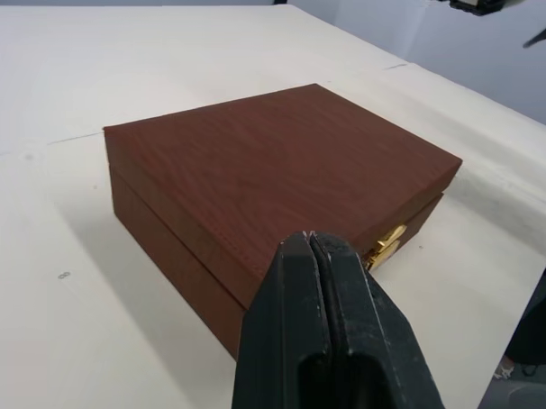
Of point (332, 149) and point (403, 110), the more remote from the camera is point (403, 110).
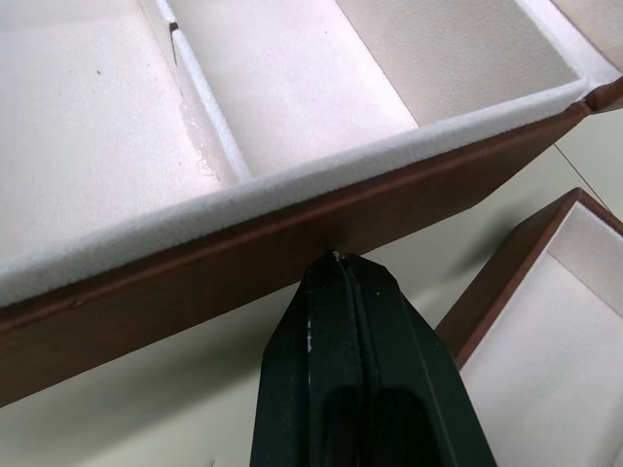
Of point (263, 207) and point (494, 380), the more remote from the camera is point (494, 380).
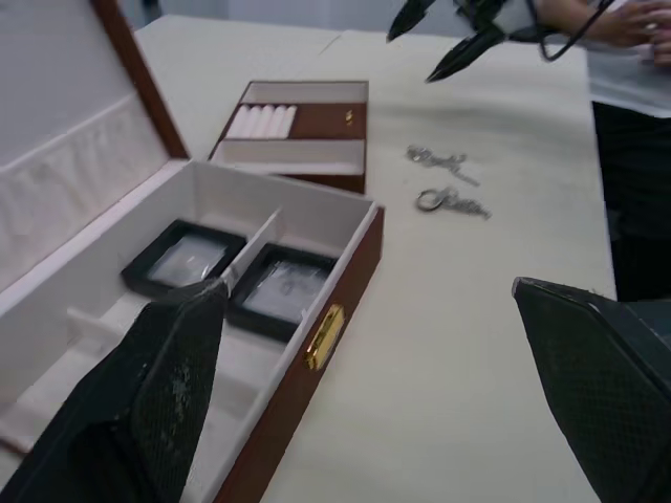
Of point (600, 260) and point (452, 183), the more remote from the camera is point (452, 183).
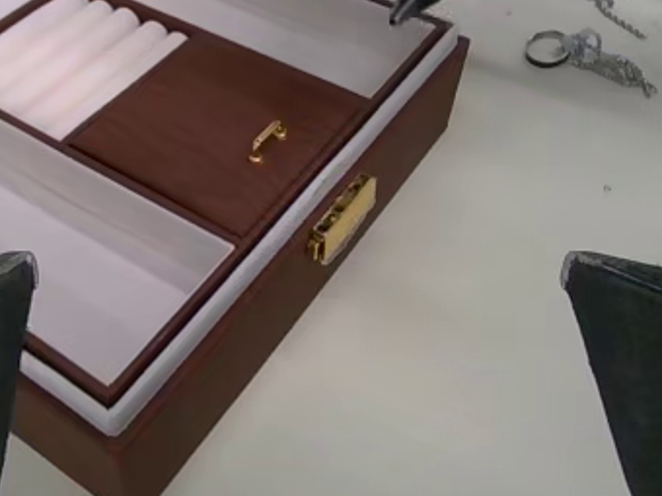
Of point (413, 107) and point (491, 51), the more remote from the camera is point (491, 51).
